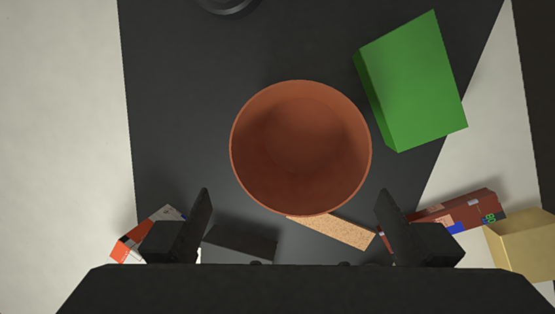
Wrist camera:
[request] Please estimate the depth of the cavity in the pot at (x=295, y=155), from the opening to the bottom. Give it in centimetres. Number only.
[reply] 8
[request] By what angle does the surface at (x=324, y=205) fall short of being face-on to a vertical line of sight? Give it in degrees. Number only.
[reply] 88
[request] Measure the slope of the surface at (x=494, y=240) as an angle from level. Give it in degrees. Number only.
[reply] 90
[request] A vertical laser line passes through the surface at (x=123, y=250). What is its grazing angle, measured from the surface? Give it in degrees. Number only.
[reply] 90
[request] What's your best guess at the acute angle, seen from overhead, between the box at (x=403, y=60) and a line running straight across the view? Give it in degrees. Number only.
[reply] 63
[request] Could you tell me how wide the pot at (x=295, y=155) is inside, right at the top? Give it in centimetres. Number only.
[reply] 12
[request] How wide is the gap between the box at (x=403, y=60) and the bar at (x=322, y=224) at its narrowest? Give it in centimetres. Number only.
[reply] 11
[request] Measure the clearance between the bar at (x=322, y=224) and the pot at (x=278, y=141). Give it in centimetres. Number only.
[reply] 3
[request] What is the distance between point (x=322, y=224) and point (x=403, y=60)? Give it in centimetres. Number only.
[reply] 20
